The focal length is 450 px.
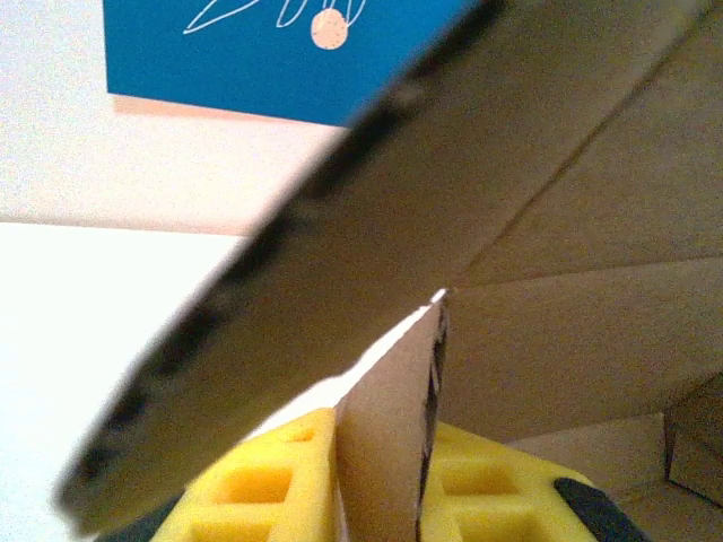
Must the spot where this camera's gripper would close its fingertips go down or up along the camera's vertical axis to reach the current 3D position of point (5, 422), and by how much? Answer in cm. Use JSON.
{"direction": "down", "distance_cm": 4.5}

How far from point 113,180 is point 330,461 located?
1.431 ft

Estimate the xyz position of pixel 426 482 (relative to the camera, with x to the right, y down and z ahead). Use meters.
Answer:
(0.009, 0.030, 0.061)

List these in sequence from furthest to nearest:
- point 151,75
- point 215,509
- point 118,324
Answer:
point 151,75
point 118,324
point 215,509

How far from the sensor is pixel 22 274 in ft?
1.119

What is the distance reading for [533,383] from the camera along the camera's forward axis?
167 mm

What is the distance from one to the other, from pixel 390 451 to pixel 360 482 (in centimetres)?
1.1

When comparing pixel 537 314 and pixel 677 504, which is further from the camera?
pixel 677 504

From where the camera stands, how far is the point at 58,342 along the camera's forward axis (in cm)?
28.6

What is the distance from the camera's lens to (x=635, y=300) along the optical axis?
0.147 m

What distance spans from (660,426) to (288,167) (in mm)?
387

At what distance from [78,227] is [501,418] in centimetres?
42.3

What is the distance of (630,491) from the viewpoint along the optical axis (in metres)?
0.243

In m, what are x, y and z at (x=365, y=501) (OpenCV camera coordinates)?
(0.001, 0.037, 0.071)

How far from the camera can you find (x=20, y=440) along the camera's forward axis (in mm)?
222

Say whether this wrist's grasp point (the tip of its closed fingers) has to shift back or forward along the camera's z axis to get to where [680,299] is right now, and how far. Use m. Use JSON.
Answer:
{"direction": "forward", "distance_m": 0.063}

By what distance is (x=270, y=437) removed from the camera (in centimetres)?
7.9

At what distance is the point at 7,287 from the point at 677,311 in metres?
0.411

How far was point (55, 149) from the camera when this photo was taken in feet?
1.292

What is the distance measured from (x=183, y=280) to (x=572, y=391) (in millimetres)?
314

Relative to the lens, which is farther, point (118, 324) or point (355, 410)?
point (118, 324)

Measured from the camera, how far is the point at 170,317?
0.332m

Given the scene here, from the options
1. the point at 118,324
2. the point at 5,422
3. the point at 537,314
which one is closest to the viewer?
the point at 537,314

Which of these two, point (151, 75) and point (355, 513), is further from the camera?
point (151, 75)

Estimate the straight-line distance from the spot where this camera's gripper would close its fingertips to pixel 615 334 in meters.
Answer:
0.114

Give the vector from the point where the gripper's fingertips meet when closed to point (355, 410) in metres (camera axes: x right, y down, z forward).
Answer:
(-0.003, -0.009, -0.011)

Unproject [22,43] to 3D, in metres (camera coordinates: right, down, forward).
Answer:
(-0.271, -0.181, 0.351)
